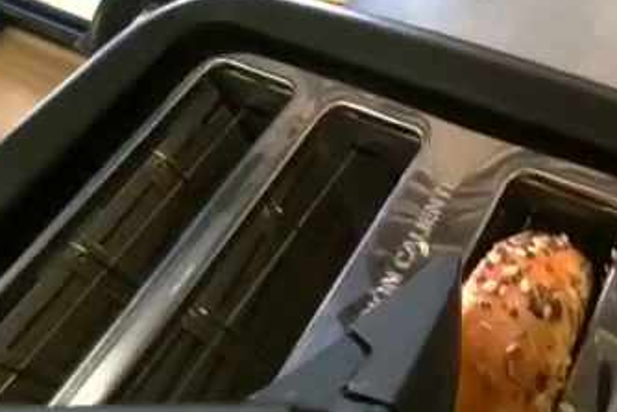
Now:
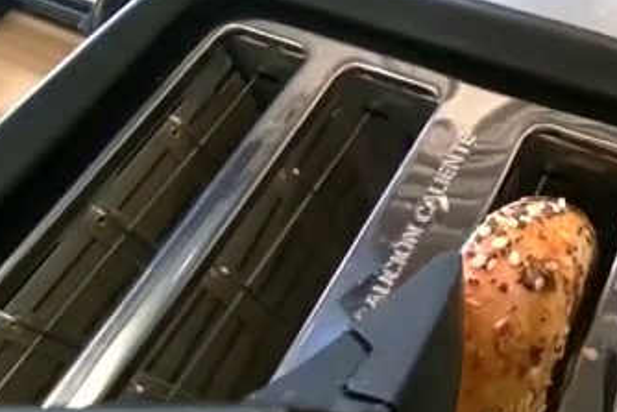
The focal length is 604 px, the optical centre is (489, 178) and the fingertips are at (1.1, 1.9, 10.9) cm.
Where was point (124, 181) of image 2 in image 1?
[108, 216]
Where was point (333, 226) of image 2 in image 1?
[315, 264]
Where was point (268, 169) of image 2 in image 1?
[256, 202]
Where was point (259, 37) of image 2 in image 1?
[246, 73]
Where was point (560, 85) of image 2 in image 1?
[546, 130]
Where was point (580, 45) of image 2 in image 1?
[568, 91]
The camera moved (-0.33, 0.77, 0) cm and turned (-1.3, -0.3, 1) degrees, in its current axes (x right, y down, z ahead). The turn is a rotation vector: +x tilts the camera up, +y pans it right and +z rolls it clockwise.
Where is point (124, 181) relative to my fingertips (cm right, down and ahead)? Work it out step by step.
Match in image 1: (108, 216)
Lens distortion: small
With the camera's turn undone = (108, 216) rotated by (1.3, 0.3, -1) degrees = (113, 209)
Parallax in y = 209 − 181 = 28 px
Pixels from centre = 209 − 178 = 31 px
Depth = (focal length × move down − pixels from centre × move ahead) / parallax = (604 × 0.77 − 31 × 0) / 28 = (465.08 − 0) / 28 = 465.08 / 28 = 16.6 cm
Right of the camera = (x − centre x) × depth / focal length = (124 − 489) × 16.6 / 604 = -10.0 cm
Down from the camera = (y − centre y) × depth / focal length = (181 − 178) × 16.6 / 604 = 0.1 cm
Offset = (right, down, depth) − fingertips = (-10.0, 0.1, 16.6) − (1.1, 1.9, 10.9) = (-11.1, -1.8, 5.7) cm
Between the fingers? no
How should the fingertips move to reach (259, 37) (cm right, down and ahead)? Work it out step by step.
Match in image 1: (246, 73)
Lens distortion: small
With the camera's turn undone = (246, 73) rotated by (1.3, 0.3, -1) degrees = (247, 63)
Parallax in y = 63 − 37 = 26 px
Pixels from centre = 63 − 178 = -115 px
Depth = (focal length × move down − pixels from centre × move ahead) / parallax = (604 × 0.77 − (-115) × 0) / 26 = (465.08 − 0) / 26 = 465.08 / 26 = 17.9 cm
Right of the camera = (x − centre x) × depth / focal length = (259 − 489) × 17.9 / 604 = -6.8 cm
Down from the camera = (y − centre y) × depth / focal length = (37 − 178) × 17.9 / 604 = -4.2 cm
Offset = (right, down, depth) − fingertips = (-6.8, -4.2, 17.9) − (1.1, 1.9, 10.9) = (-7.9, -6.1, 7.0) cm
Between the fingers? no
